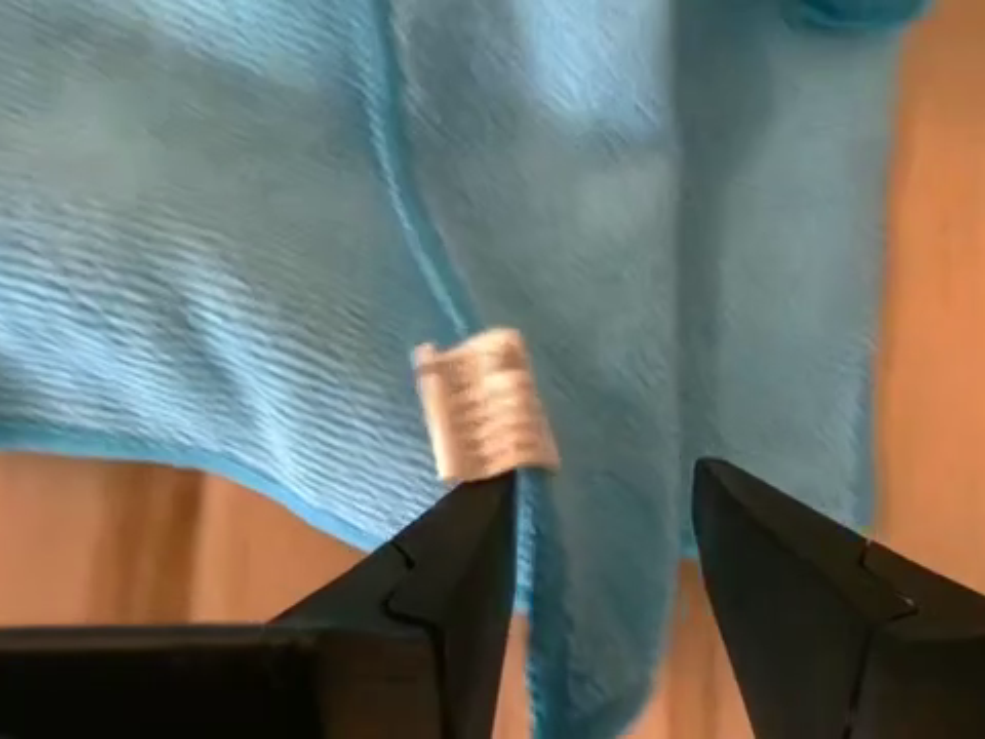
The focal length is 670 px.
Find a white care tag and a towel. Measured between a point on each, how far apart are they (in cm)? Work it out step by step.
White care tag: pixel (489, 428), depth ≈ 11.2 cm
Towel: pixel (187, 165), depth ≈ 11.8 cm
Offset in the image plane ≈ 7.2 cm
Depth offset = 11.8 - 11.2 = 0.6 cm
Straight-line distance = √(offset in the image plane² + depth offset²) = √(7.2² + 0.6²) = 7.2 cm
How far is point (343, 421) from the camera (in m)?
0.11
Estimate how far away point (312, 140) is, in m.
0.12
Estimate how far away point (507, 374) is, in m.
0.12
